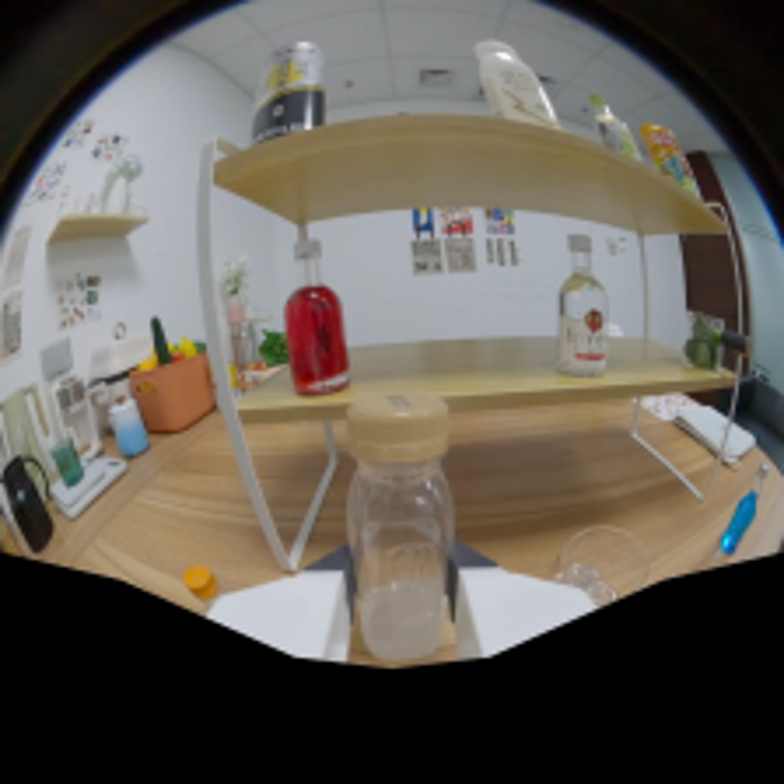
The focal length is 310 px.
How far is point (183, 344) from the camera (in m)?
0.564
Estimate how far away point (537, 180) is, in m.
0.188
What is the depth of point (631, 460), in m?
0.323
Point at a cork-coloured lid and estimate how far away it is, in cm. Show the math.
Position in the image: (386, 428)
Edge pixels: (348, 428), (446, 428)
Size in pixels = 446 - 348 = 98 px
True size ~ 3.0 cm
Depth = focal length * true size / size in pixels = 310 * 3.0 / 98 = 9.5 cm
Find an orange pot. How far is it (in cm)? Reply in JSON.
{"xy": [169, 397], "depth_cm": 52.0}
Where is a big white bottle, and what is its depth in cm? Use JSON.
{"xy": [582, 299], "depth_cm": 16.3}
